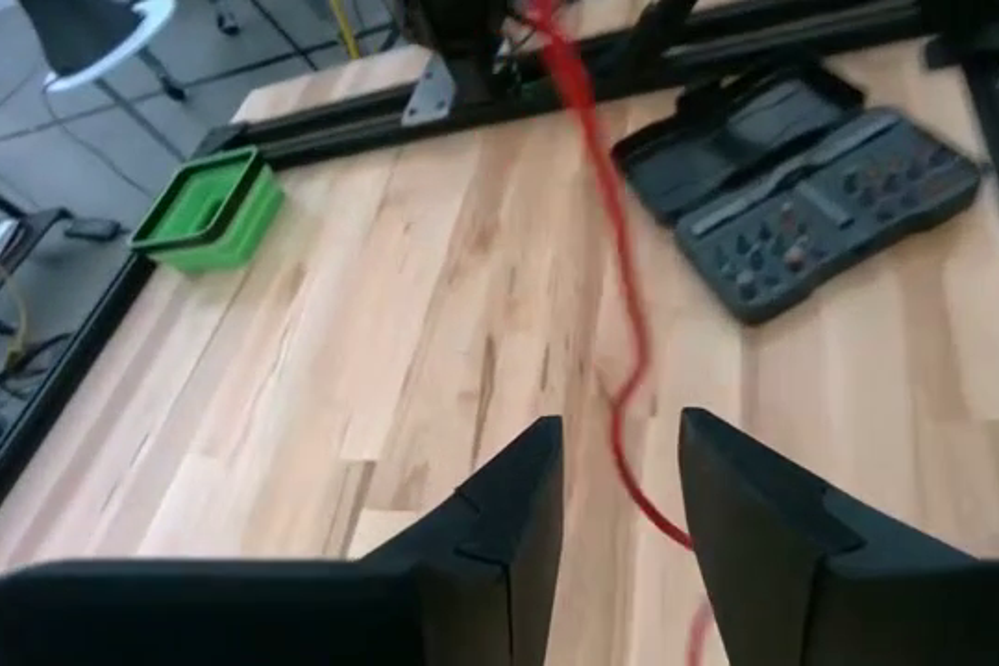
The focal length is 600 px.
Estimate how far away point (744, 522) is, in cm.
7.7
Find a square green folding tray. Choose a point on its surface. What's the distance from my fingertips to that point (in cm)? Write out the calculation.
Where the fingertips would meet: at (626, 443), depth ≈ 11.0 cm
Square green folding tray: at (226, 230), depth ≈ 54.2 cm
Ahead = object depth - fingertip depth = 54.2 - 11.0 = 43.2 cm
Right of the fingertips ≈ -32.4 cm
Down from the fingertips ≈ -11.8 cm
Straight-line distance = √(ahead² + right² + down²) = √(43.2² + (-32.4)² + (-11.8)²) = 55.3 cm
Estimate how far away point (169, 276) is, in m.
0.60
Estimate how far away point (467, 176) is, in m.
0.52
